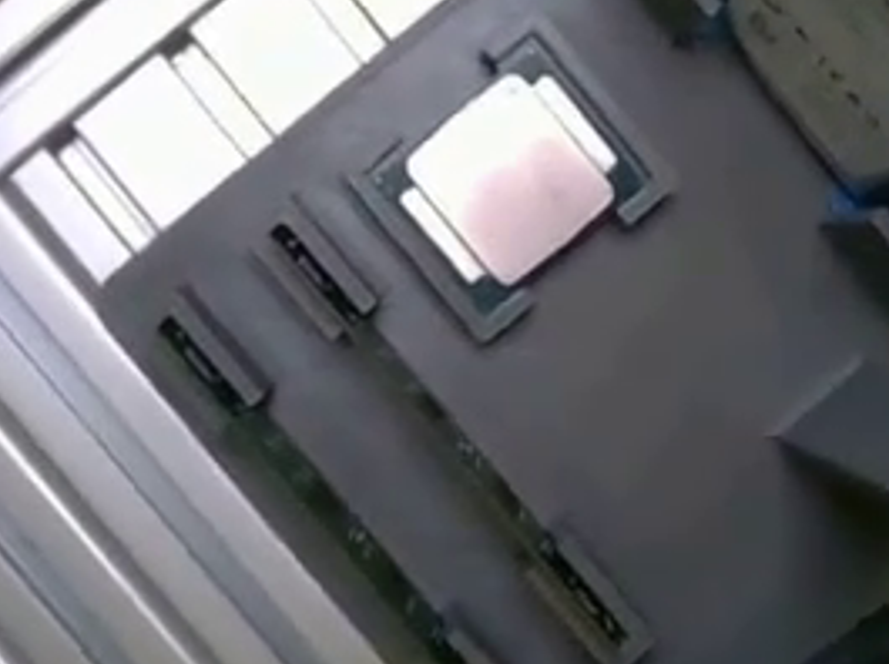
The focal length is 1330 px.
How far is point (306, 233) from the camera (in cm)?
32.0
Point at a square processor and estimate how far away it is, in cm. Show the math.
Location: (511, 176)
Edge pixels: (434, 242), (584, 119)
Span in pixels = sqrt((584 - 434)^2 + (242 - 119)^2) = 194 px
Actual span ≈ 4.9 cm
Distance from the camera = focal length * actual span / span in pixels = 1330 * 4.9 / 194 = 33.6 cm
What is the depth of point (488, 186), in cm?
32.9
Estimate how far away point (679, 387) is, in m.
0.35
